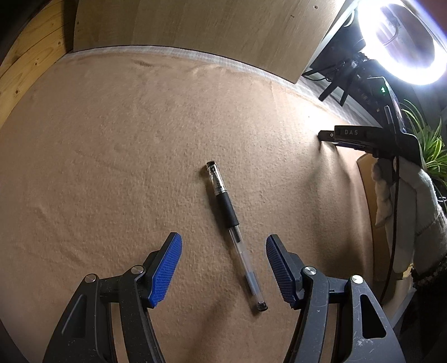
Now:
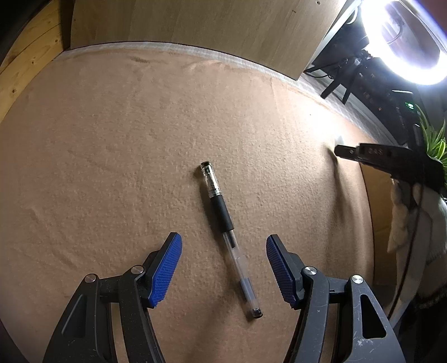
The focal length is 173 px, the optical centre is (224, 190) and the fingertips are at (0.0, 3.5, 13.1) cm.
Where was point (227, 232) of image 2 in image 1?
[233, 227]
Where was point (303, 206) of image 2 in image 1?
[303, 204]
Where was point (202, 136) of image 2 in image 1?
[207, 137]
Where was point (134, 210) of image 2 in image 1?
[142, 207]
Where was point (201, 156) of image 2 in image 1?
[206, 156]
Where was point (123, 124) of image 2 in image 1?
[130, 125]
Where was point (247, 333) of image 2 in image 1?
[252, 327]
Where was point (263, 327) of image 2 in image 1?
[268, 320]
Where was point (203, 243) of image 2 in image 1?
[209, 238]
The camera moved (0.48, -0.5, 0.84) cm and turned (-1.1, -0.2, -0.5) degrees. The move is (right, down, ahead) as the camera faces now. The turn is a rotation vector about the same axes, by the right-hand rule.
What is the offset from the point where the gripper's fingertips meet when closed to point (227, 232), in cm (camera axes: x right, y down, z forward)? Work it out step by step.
Match in image 1: (233, 227)
Lens distortion: small
Corrected for the turn = (233, 227) rotated by (1.1, 0.2, 0.5) degrees = (233, 224)
Disparity in y = 224 - 232 = -8 px, too small to triangulate
Depth ~ 13.9 cm
Right of the camera = (x - centre x) * depth / focal length = (227 - 224) * 13.9 / 173 = 0.2 cm
Down from the camera = (y - centre y) * depth / focal length = (232 - 190) * 13.9 / 173 = 3.4 cm
Offset = (right, down, depth) - fingertips = (0.2, 3.4, 13.9) - (0.0, 3.5, 13.1) = (0.2, -0.1, 0.8) cm
Between the fingers? maybe
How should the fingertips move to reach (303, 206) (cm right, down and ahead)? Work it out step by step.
Match in image 1: (303, 204)
Lens distortion: small
Corrected for the turn = (303, 204) rotated by (1.1, 0.2, 0.5) degrees = (304, 201)
Disparity in y = 201 - 206 = -5 px, too small to triangulate
Depth ~ 17.9 cm
Right of the camera ~ 8.9 cm
Down from the camera ~ 1.8 cm
Offset = (right, down, depth) - fingertips = (8.9, 1.8, 17.9) - (0.0, 3.5, 13.1) = (8.9, -1.7, 4.8) cm
Between the fingers? no
